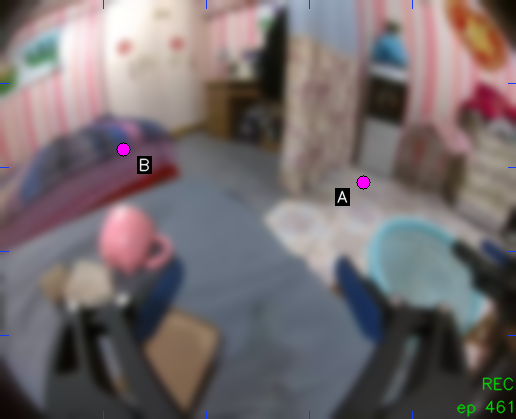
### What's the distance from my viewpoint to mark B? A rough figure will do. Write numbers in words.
Eighty-nine centimetres.

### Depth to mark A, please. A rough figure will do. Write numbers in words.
One hundred forty-eight centimetres.

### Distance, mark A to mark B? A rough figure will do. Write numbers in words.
One hundred seventy-three centimetres.

